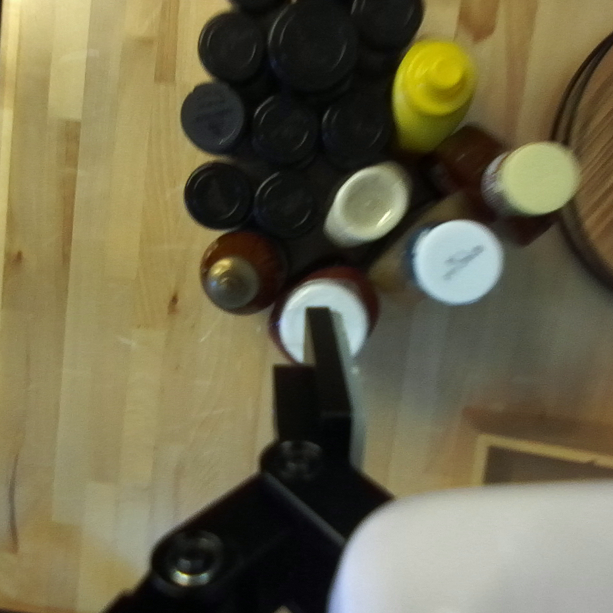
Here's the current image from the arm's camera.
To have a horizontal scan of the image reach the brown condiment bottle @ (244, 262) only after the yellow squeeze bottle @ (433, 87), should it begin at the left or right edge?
right
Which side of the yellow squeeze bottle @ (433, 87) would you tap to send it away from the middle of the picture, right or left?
left
